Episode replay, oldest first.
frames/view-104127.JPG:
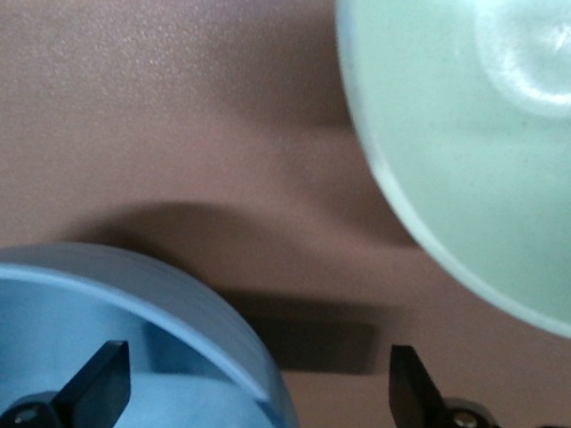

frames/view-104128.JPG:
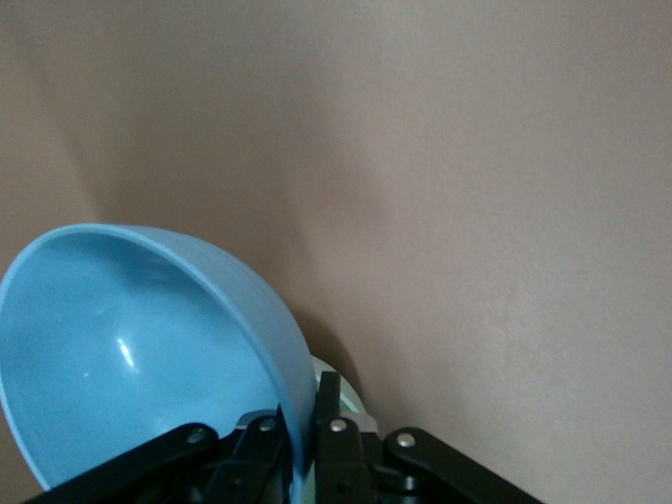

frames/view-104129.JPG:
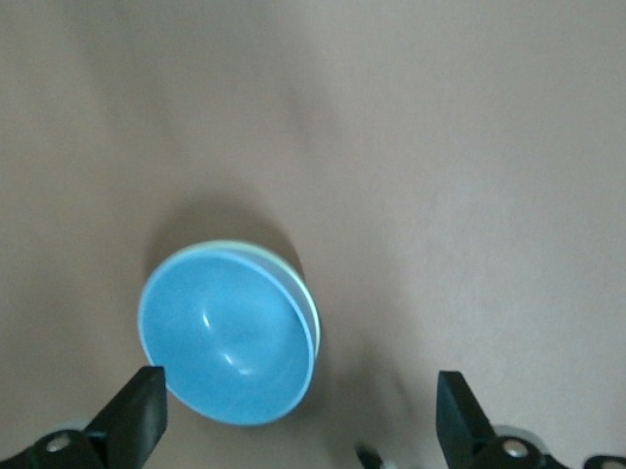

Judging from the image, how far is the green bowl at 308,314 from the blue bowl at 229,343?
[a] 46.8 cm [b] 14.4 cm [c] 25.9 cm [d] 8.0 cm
[d]
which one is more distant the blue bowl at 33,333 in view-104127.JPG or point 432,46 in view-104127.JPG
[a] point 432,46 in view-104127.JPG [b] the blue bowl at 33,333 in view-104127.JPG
[b]
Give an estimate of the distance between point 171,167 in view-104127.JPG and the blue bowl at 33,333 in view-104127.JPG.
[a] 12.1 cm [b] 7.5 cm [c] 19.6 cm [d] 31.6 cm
[b]
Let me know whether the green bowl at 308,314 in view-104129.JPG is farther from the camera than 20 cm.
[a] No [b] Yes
[b]
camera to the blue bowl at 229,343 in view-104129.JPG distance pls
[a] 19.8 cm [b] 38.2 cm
[b]
